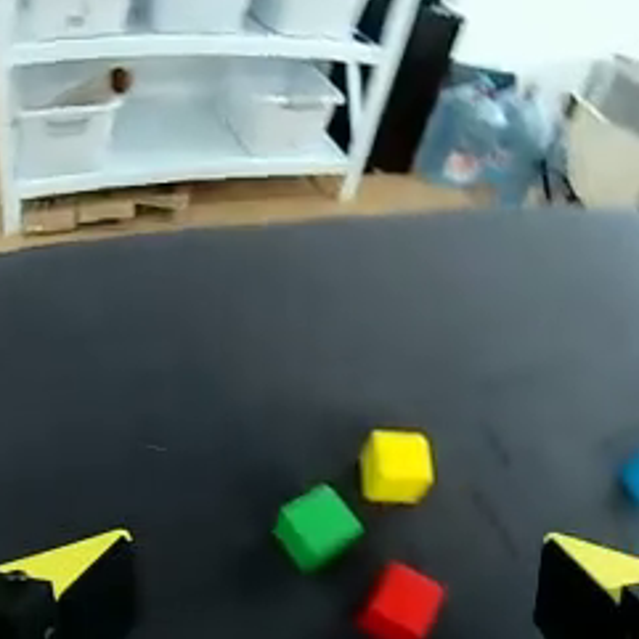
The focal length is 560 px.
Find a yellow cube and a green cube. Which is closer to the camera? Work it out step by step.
Yellow cube: at (396, 460), depth ≈ 30.6 cm
Green cube: at (319, 526), depth ≈ 26.6 cm
Comparison: 26.6 < 30.6
Answer: green cube
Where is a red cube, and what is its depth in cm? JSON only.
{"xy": [401, 611], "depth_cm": 24.4}
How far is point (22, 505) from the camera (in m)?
0.256
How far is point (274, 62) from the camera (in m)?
1.643
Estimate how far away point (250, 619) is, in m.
0.251
